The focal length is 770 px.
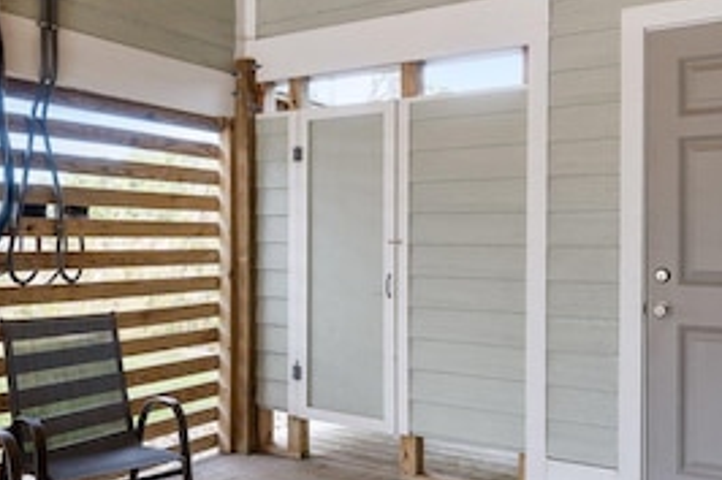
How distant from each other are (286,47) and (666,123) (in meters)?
2.06

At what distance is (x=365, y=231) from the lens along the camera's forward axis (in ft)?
13.5

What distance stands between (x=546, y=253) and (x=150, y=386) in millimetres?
2114

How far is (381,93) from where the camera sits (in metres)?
4.09

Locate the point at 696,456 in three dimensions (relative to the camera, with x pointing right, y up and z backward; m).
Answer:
(1.38, -0.90, -3.22)

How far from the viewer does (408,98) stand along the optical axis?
3953 mm

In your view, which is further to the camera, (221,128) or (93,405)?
(221,128)

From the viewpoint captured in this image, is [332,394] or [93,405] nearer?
[93,405]

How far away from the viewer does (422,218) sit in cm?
393

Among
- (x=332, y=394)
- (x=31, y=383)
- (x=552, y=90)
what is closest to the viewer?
(x=31, y=383)

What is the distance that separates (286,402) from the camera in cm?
436

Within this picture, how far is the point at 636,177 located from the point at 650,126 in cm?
22

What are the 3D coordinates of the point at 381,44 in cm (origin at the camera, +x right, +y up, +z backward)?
(10, 100, -399)

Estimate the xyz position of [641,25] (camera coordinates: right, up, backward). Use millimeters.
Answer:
(1195, 914, -3351)

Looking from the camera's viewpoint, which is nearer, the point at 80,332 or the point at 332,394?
the point at 80,332

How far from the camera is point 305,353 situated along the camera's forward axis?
169 inches

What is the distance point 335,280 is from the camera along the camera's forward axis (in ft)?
13.8

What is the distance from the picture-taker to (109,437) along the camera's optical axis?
3.04 meters

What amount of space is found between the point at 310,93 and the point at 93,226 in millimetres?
1446

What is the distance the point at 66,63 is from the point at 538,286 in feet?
7.78

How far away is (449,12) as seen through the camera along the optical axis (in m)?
3.80

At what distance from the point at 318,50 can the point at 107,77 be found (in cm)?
115

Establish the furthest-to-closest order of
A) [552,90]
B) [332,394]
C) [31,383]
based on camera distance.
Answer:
1. [332,394]
2. [552,90]
3. [31,383]
